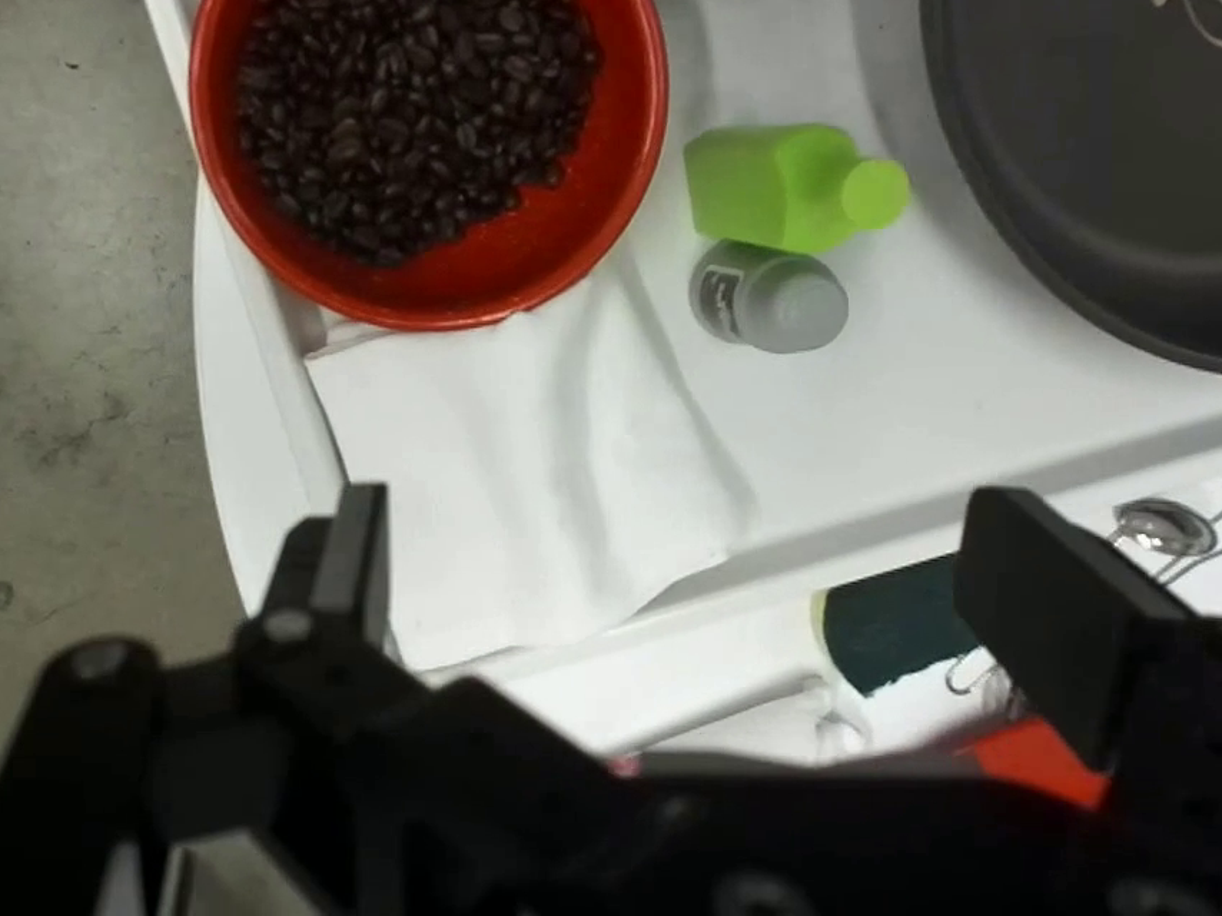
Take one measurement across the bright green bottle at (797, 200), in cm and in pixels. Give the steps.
Actual span: about 4.2 cm
Endpoints: (794, 125), (800, 255)
Span in pixels = sqrt((800 - 794)^2 + (255 - 125)^2) = 130 px
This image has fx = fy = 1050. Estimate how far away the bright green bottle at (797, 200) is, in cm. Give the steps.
Distance = focal length * actual span / span in pixels = 1050 * 4.2 / 130 = 33.9 cm
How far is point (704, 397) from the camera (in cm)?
44.8
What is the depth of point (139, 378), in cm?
119.2
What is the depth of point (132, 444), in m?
1.210
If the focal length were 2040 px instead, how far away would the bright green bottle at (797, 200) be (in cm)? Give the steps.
Distance = focal length * actual span / span in pixels = 2040 * 4.2 / 130 = 65.9 cm
